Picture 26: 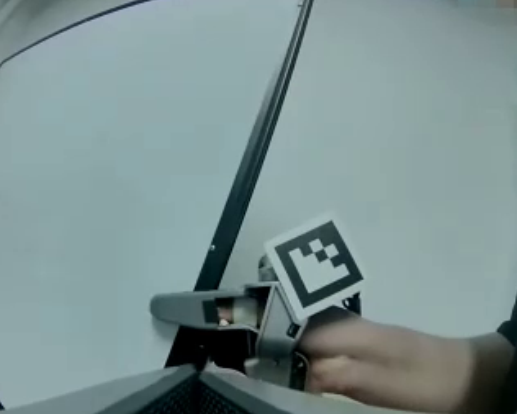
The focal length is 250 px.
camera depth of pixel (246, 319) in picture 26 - 0.199 m
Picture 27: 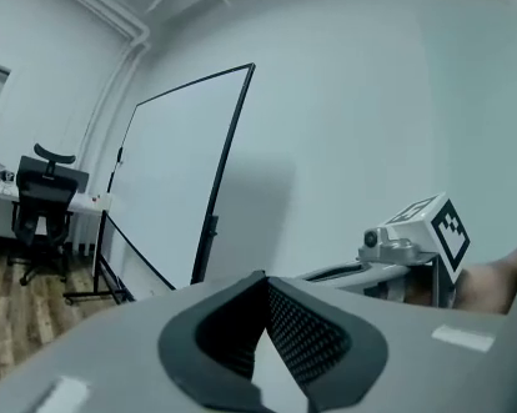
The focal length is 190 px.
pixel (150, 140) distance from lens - 1.000 m
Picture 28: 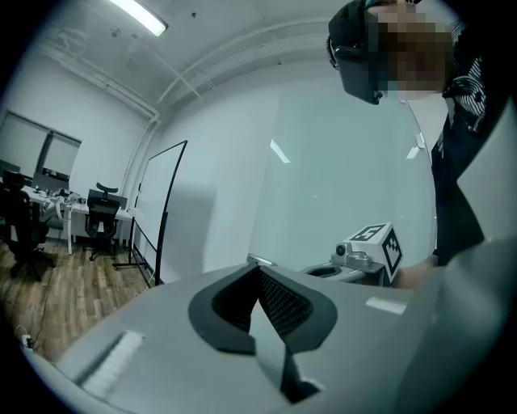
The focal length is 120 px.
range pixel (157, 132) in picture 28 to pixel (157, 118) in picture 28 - 0.267 m
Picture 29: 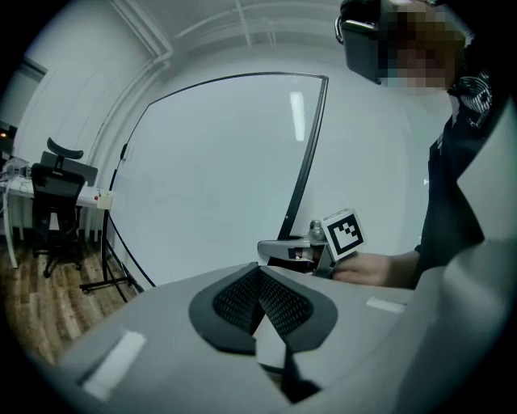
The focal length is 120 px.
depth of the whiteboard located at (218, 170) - 0.346 m
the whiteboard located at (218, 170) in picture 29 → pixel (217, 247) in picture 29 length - 0.224 m
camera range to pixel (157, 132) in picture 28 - 1.778 m
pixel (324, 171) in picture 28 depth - 0.796 m
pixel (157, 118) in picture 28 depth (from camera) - 1.674 m
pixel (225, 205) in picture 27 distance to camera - 1.097 m
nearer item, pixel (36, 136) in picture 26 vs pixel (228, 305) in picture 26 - pixel (228, 305) in picture 26
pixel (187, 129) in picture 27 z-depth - 0.792 m
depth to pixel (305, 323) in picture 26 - 0.183 m
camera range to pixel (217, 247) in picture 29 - 0.315 m
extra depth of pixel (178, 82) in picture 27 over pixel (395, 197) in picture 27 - 0.978 m
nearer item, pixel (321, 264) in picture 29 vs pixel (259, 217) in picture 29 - pixel (321, 264) in picture 29
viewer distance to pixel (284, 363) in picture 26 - 0.188 m
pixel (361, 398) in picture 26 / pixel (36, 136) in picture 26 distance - 0.779 m
